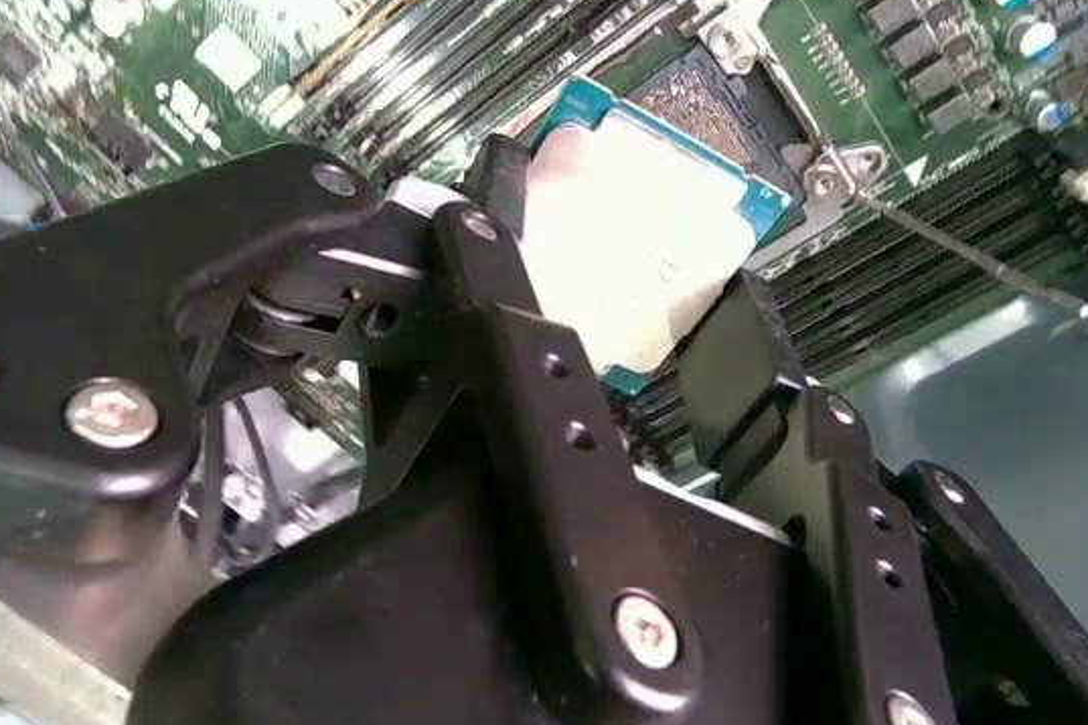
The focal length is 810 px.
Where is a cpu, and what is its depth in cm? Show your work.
Position in the image: (645, 227)
Edge pixels: (532, 157), (713, 300)
Span in pixels = √((713 − 532)² + (300 − 157)²) = 231 px
Physical span ≈ 4.3 cm
Distance = focal length × physical span / span in pixels = 810 × 4.3 / 231 = 15.1 cm
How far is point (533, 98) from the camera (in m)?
0.20
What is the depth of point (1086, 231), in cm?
20.4
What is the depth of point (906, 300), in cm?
23.0
